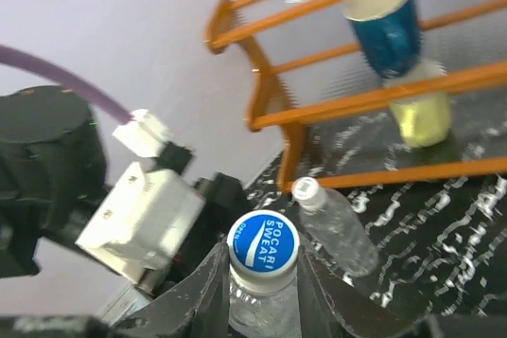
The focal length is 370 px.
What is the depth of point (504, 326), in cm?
3.4
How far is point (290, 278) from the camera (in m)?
0.107
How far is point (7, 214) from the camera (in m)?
0.230
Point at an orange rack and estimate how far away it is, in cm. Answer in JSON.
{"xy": [270, 104], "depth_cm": 64.9}
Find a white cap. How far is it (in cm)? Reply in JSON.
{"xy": [308, 192], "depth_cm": 41.1}
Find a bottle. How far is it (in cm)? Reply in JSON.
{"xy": [327, 216], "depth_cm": 43.7}
